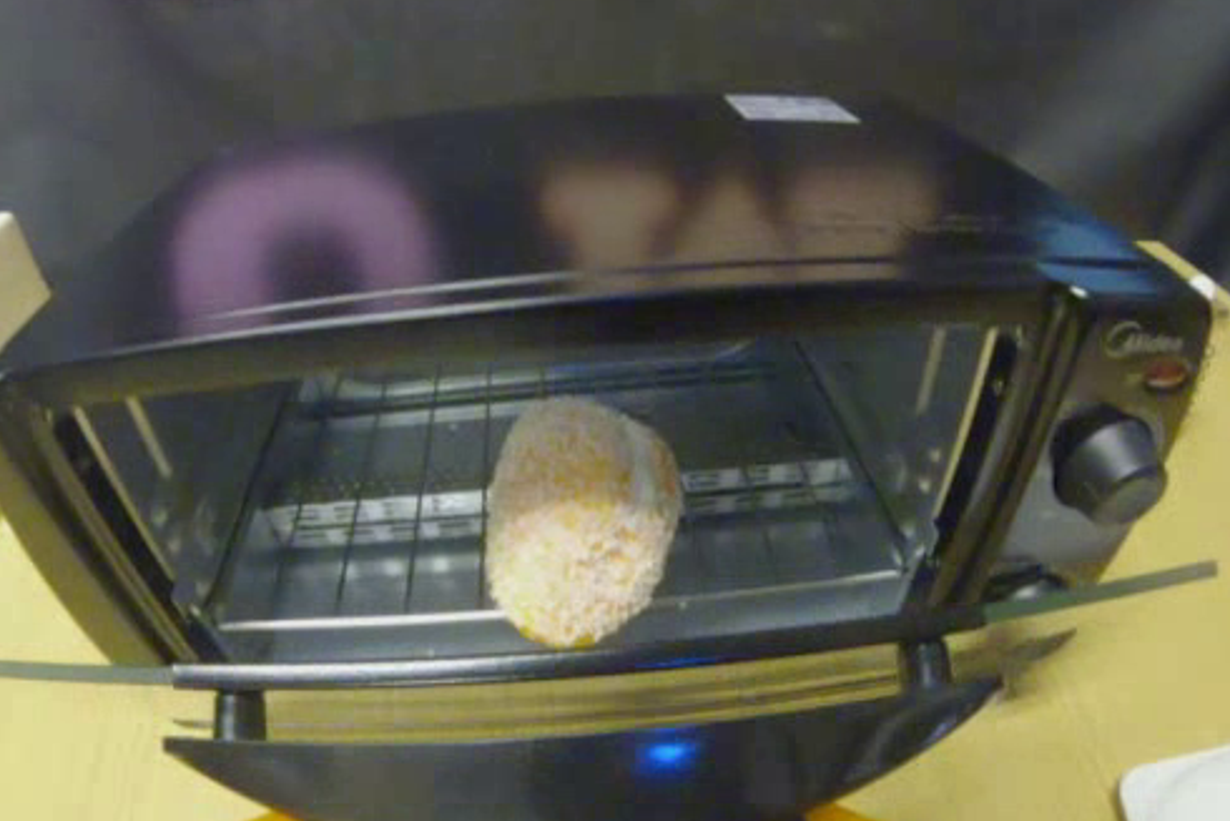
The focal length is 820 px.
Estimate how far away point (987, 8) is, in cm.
49.5
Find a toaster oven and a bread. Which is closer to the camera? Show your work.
Toaster oven: pixel (771, 269), depth ~ 17.5 cm
Bread: pixel (583, 490), depth ~ 22.8 cm
Depths: 17.5 < 22.8
Closer to the camera: toaster oven
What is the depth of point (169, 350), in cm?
16.7
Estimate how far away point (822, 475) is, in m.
0.319
